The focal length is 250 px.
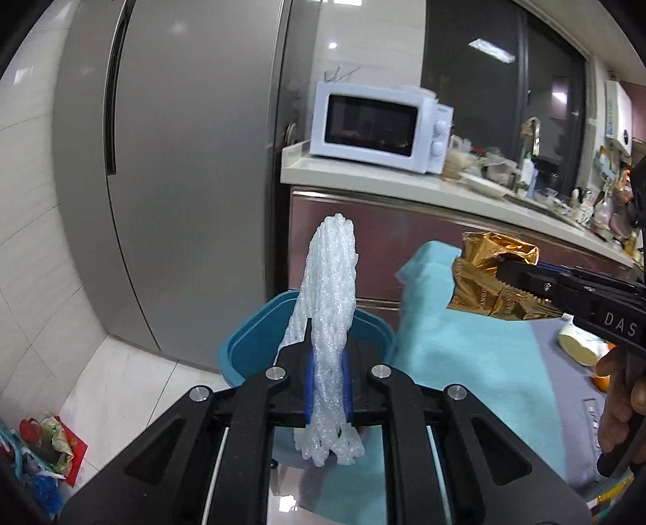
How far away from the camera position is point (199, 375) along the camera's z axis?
0.923 meters

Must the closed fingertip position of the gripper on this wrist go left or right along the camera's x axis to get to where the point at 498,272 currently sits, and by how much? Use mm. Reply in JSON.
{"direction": "right", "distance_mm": 118}

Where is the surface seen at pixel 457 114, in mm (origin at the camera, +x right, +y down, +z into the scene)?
(702, -781, 1029)

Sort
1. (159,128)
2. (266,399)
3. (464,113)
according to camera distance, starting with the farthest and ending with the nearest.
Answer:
(464,113), (159,128), (266,399)

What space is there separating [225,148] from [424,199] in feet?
1.671

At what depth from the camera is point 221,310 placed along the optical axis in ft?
2.352

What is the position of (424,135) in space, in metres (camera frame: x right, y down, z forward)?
(0.301, -0.382, 0.651)

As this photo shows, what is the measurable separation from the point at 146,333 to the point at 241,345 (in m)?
0.830

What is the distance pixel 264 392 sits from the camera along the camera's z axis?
0.218ft

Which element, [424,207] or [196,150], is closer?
[196,150]

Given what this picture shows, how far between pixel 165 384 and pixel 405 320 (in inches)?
42.28

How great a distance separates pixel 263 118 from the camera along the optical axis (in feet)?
1.504

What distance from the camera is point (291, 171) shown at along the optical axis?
595mm

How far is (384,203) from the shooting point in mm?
624

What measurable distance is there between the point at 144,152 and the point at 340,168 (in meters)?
0.547

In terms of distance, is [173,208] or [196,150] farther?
[173,208]

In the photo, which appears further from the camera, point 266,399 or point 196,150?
point 196,150

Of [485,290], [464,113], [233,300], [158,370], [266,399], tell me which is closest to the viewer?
[266,399]

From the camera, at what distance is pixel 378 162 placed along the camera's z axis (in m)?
0.735

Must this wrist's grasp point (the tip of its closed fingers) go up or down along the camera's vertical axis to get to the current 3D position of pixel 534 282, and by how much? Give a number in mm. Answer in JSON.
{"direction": "up", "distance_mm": 21}

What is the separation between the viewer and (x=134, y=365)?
2.802 feet

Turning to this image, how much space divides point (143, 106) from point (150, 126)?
0.071 metres

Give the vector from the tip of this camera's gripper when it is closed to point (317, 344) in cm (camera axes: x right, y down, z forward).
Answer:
(-0.3, 0.1, -2.7)

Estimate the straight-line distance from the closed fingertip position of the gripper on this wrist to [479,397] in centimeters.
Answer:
19.9

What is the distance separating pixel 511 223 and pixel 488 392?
643 millimetres

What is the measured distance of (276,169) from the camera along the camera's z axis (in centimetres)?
58.8

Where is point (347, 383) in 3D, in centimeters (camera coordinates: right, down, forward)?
(0.7, 4.2, 7.8)
